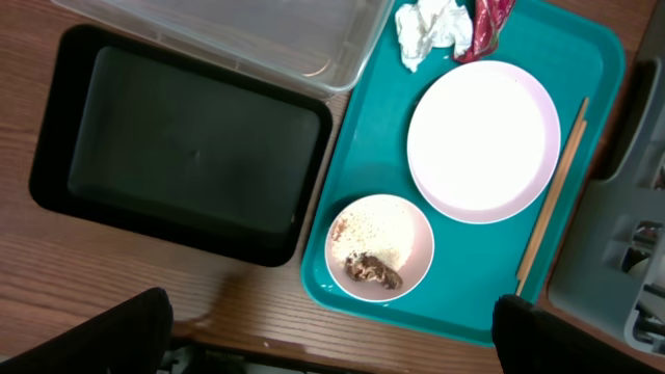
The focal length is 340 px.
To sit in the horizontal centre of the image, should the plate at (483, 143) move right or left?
left
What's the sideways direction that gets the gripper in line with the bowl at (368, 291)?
right
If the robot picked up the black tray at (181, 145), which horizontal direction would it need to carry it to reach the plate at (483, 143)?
right
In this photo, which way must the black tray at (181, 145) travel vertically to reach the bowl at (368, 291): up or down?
down
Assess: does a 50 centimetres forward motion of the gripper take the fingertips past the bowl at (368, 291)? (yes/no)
yes
